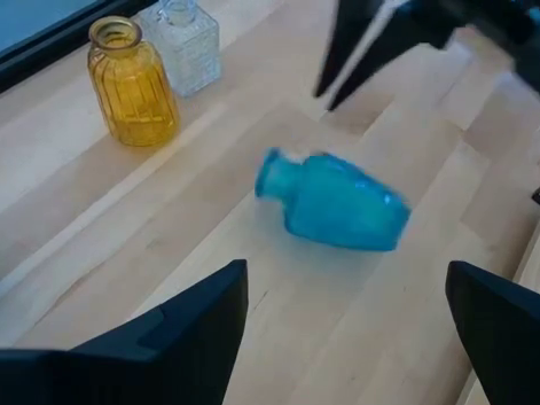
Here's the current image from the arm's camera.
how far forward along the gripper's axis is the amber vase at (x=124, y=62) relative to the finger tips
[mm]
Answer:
207 millimeters.
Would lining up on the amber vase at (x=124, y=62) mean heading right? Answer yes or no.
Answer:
No.
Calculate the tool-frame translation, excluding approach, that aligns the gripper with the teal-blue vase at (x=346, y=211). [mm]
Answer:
Right: 15 millimeters / down: 44 millimeters.
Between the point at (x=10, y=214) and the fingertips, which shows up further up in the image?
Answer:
The point at (x=10, y=214).
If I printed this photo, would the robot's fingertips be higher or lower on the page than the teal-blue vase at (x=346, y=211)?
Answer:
Lower.
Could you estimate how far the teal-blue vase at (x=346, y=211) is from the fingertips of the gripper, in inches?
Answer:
7.1 inches.
